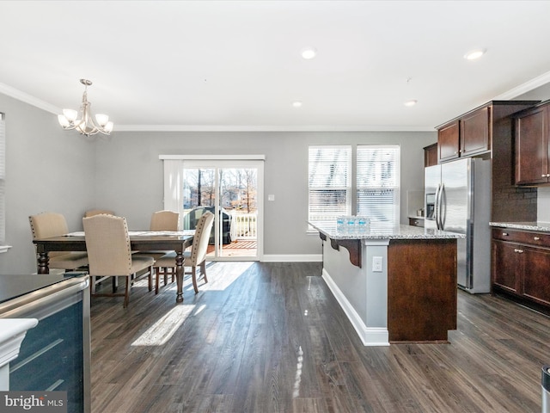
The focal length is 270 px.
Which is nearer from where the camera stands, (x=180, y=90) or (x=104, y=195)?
(x=180, y=90)

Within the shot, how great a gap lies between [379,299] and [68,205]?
515 centimetres

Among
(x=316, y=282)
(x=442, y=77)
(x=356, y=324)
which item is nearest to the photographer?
(x=356, y=324)

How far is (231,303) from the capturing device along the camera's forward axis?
3.19m

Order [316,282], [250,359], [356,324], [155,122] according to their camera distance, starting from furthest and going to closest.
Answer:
1. [155,122]
2. [316,282]
3. [356,324]
4. [250,359]

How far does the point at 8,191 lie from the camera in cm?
371

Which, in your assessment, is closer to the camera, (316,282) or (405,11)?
(405,11)

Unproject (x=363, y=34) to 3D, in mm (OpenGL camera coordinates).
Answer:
(789, 1536, -2447)

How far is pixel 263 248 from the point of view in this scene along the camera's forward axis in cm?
541

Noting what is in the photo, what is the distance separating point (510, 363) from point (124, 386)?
2.68 metres

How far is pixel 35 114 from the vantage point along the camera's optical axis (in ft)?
13.4

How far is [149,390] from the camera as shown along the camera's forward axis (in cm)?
171

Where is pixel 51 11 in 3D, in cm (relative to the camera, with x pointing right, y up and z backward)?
(-177, 153, -215)

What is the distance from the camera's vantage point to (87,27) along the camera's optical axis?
2.33 meters

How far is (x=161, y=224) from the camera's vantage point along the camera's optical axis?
14.5 feet

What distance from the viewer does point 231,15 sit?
2.19 m

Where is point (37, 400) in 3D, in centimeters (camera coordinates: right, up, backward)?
(-73, -59, -84)

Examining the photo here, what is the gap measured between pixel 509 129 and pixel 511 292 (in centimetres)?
198

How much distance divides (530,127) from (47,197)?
673 centimetres

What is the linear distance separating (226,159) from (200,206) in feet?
3.55

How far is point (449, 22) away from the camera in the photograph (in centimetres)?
227

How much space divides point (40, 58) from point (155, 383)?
3.33 metres

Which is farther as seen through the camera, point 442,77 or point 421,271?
point 442,77
